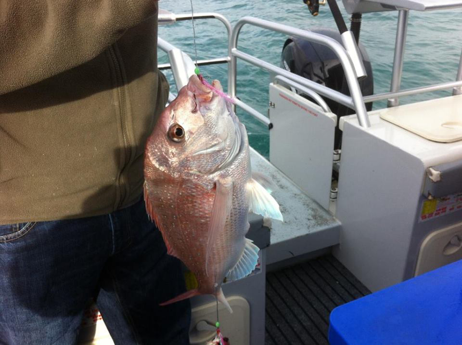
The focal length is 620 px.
1. Need depth of the rod holder from the camera. Use feet.
9.9
2. At what distance from the camera does the outboard motor appear, in feet?
12.5
3. Between the spot at pixel [397, 293] and the spot at pixel [46, 19], which is nearer the lens?
spot at pixel [46, 19]
4. At what distance from the camera does the spot at pixel [384, 219] appear, in feet?
9.9
5. Distance of the spot at pixel [401, 199] from the lens, in feet?
9.4
6. Give an estimate of the distance between the rod holder @ [353, 54] and the outboard motor @ [325, 70]. Use feet.
2.6
7. How distant is the spot at pixel [384, 219] from the spot at pixel [46, 19], in feet?
6.3
